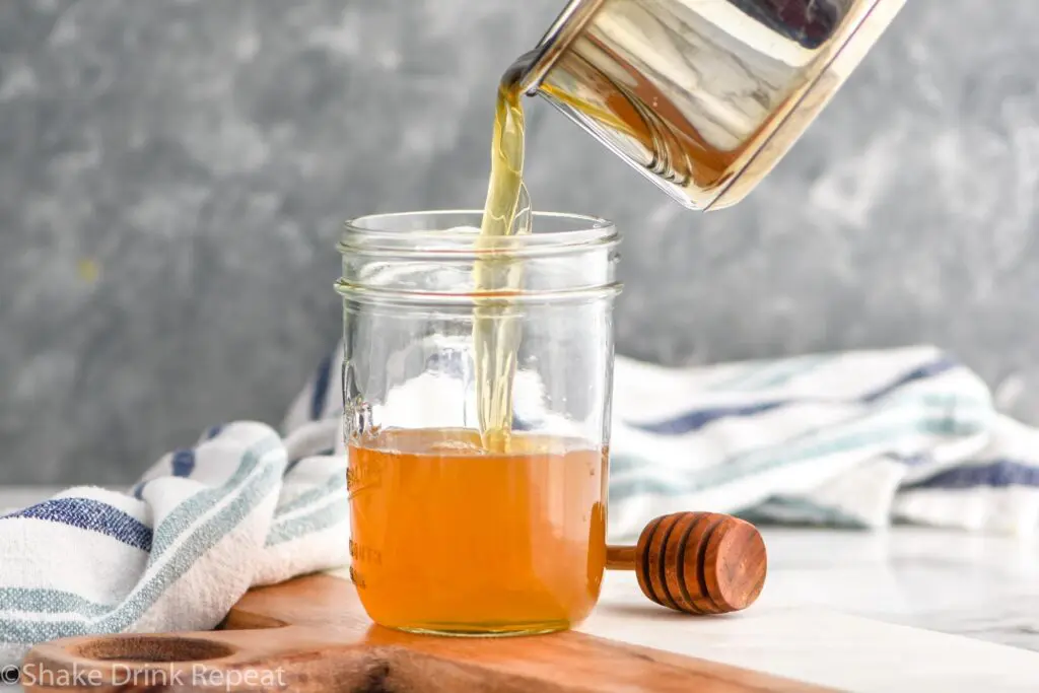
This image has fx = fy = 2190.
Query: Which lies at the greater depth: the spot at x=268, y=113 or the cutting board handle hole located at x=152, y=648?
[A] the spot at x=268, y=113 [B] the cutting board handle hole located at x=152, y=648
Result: A
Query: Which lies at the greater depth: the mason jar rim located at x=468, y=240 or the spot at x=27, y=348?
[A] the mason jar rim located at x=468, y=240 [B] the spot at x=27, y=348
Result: B
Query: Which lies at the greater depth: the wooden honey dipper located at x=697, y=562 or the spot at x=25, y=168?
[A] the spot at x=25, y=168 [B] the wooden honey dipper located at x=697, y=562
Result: A
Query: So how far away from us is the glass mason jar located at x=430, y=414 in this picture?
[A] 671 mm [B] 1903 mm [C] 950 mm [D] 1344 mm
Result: A
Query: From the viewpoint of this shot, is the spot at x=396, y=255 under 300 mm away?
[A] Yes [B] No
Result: B
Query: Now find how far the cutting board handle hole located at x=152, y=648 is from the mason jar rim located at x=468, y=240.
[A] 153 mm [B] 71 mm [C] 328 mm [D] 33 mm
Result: A
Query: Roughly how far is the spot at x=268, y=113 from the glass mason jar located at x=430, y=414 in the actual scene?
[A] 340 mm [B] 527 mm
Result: A
